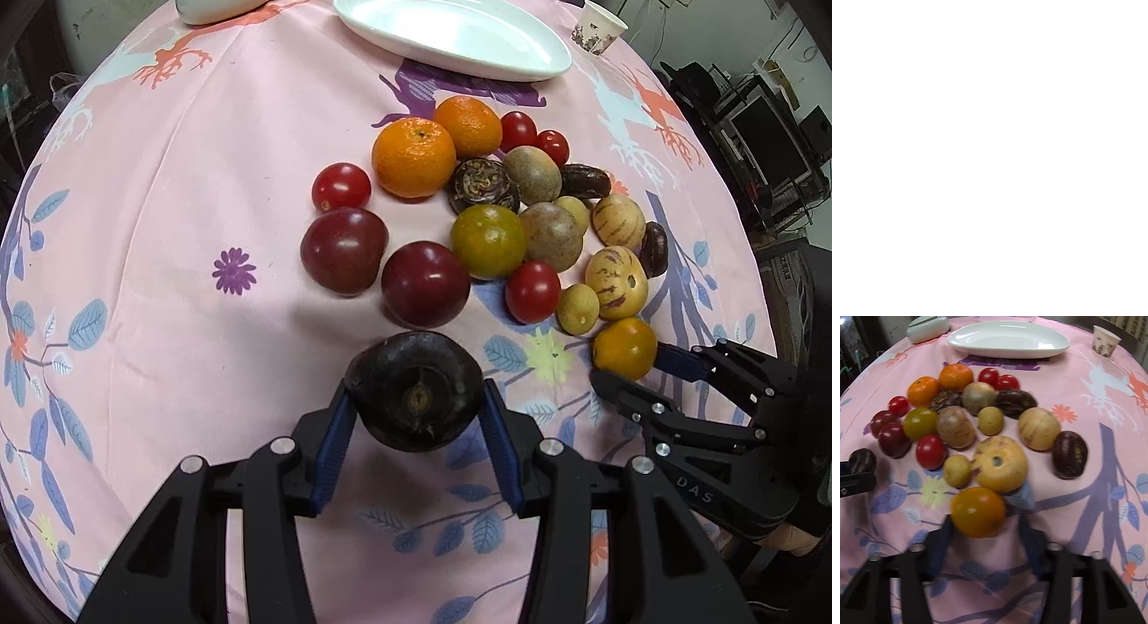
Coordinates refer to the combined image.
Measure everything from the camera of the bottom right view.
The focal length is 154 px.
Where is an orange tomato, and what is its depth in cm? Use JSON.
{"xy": [978, 512], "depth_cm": 10.0}
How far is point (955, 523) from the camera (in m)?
0.106
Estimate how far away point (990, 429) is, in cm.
14.1
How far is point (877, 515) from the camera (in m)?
0.134
